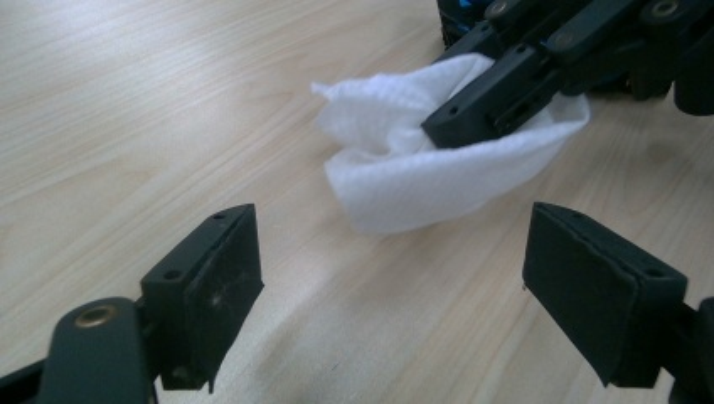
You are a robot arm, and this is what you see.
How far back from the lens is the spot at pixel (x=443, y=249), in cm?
It's roughly 14.9 cm from the lens.

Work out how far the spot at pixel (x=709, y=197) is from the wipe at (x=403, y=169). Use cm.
About 16.8 cm apart.

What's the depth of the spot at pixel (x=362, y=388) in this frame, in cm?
Close to 11.8 cm.

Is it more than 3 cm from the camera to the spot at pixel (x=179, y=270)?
yes

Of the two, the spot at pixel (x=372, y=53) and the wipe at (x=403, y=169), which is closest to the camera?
The wipe at (x=403, y=169), it seems.

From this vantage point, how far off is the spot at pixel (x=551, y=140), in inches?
4.5 in.

